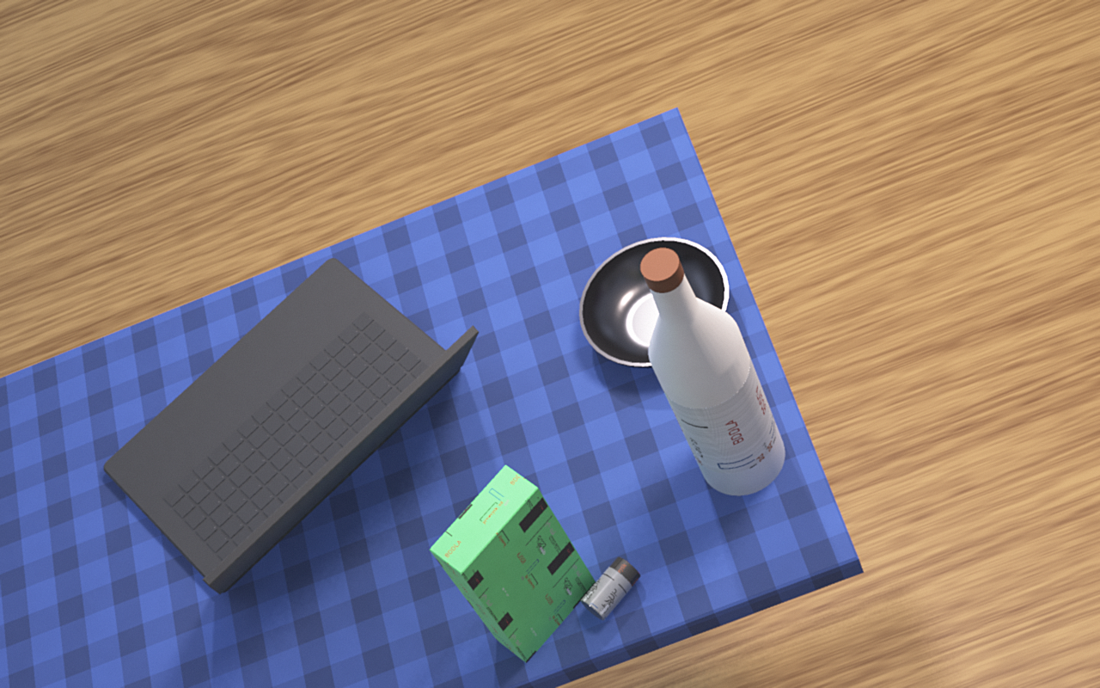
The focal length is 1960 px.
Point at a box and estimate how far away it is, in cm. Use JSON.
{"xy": [514, 563], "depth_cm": 158.7}
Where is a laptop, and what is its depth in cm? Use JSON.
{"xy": [281, 421], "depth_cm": 187.8}
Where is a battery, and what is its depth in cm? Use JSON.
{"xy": [610, 588], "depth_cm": 166.4}
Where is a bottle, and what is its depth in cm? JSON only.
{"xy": [711, 383], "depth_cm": 155.7}
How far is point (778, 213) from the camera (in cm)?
273.4
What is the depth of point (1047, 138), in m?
2.671
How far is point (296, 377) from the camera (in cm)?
190.3
